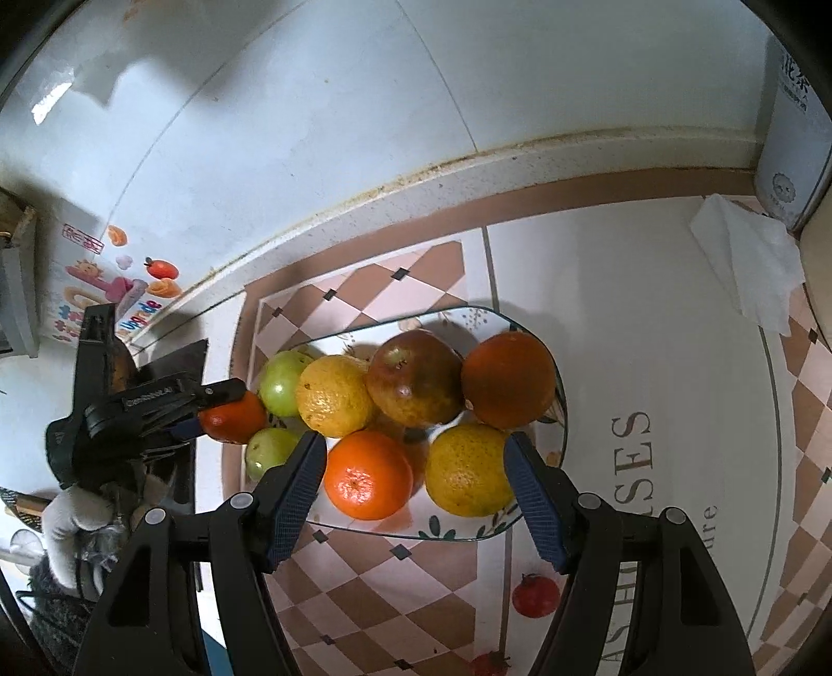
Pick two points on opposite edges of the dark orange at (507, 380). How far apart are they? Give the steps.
Physical size ≈ 5.0 cm
Opposite edges: (463, 391), (555, 369)
Apparent size = √((555 − 463)² + (391 − 369)²) = 95 px
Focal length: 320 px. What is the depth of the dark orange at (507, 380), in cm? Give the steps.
Depth = focal length × physical size / apparent size = 320 × 5.0 / 95 = 16.8 cm
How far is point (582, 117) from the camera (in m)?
0.18
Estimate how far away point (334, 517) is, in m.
0.22
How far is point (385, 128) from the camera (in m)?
0.21
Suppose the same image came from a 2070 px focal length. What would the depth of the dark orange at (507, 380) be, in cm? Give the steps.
Depth = focal length × physical size / apparent size = 2070 × 5.0 / 95 = 108.9 cm
